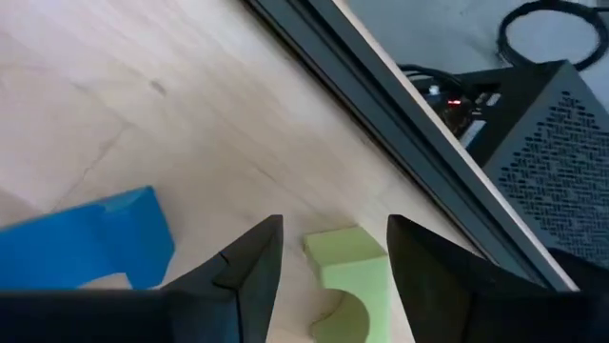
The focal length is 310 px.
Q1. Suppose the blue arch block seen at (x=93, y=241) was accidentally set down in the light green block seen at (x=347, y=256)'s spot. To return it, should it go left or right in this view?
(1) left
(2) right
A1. 1

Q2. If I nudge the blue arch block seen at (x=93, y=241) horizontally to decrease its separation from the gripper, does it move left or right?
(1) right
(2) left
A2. 1

